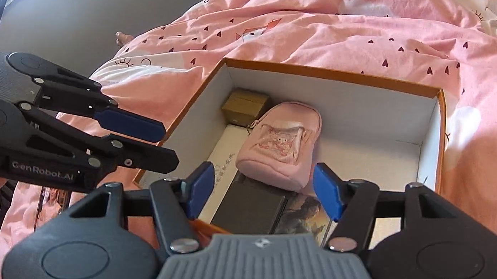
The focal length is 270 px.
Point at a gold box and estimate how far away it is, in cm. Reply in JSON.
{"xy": [246, 106], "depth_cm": 37.9}
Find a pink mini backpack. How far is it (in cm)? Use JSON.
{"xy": [279, 145], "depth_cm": 32.4}
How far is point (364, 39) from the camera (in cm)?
44.9
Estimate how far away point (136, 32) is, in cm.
140.8
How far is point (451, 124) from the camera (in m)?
0.324
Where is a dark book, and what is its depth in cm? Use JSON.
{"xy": [250, 206], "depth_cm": 30.4}
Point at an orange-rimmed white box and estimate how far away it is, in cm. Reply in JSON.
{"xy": [340, 99], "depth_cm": 33.8}
